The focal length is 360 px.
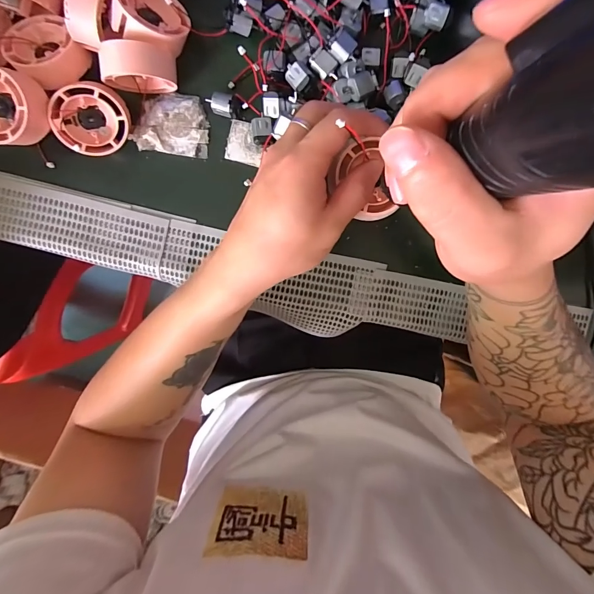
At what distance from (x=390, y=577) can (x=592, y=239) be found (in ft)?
1.083

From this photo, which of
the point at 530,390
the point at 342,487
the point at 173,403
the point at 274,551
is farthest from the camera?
the point at 173,403

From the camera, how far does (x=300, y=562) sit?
23.1cm

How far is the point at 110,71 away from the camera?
0.869 feet

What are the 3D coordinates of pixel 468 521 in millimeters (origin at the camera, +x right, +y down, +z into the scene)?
(119, 150, 263)

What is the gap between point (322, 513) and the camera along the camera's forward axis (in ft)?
0.866

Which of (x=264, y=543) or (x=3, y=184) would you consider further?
(x=3, y=184)

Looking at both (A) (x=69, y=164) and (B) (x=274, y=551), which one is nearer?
(B) (x=274, y=551)

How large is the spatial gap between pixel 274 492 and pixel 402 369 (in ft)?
0.777

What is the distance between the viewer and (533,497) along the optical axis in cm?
27.8

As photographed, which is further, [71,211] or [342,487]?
[71,211]

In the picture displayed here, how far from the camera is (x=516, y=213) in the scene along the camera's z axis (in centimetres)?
11.6

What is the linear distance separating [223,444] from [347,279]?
0.207 m

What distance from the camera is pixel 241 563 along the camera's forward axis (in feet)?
0.748

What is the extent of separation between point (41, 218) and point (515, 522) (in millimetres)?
452

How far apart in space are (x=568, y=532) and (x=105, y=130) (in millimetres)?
451

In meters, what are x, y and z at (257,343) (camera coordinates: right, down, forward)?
(-0.046, 0.052, 0.464)

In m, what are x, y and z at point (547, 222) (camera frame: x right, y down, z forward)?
(0.090, -0.027, 0.119)

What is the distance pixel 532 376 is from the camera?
0.825 ft

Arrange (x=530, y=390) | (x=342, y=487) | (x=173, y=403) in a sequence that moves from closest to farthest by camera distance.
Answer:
(x=530, y=390)
(x=342, y=487)
(x=173, y=403)

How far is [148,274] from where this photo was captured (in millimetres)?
351

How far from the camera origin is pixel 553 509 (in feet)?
0.848

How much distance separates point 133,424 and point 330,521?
0.564 ft
